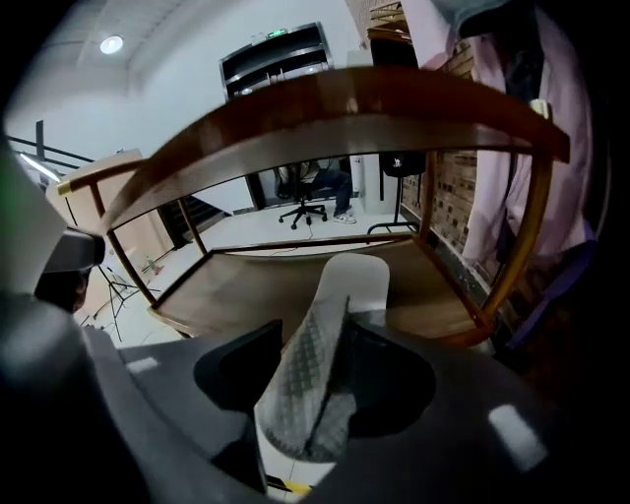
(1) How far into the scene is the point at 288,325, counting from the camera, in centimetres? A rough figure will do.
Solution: Roughly 21 centimetres from the viewpoint.
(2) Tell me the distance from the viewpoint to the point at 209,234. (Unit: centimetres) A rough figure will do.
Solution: The depth is 226 centimetres.
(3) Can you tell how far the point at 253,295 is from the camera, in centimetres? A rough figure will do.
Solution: About 28 centimetres.
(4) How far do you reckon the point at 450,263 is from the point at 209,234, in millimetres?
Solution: 3103 millimetres
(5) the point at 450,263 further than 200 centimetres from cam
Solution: No
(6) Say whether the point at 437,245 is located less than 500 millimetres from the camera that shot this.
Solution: No
